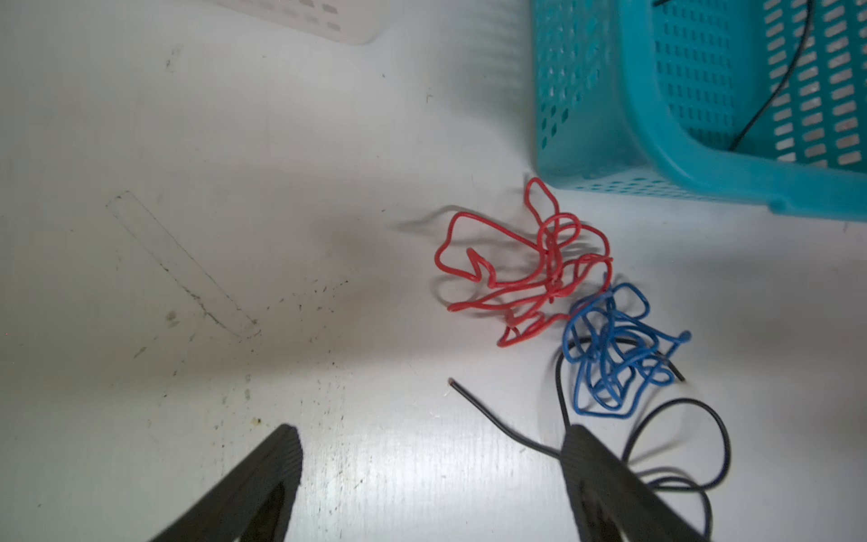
Prompt: How far is the white basket at (x=347, y=21) beyond where the jaws currently end, along the gripper axis?
Response: around 155 mm

Prompt: What is the depth gap between the gripper fingertips and the teal basket at (x=654, y=81), along the approach direction only?
Response: around 40 mm

Prompt: How far should the hand move laterally to line up with the teal basket at (x=654, y=81)?
Response: 65 mm right

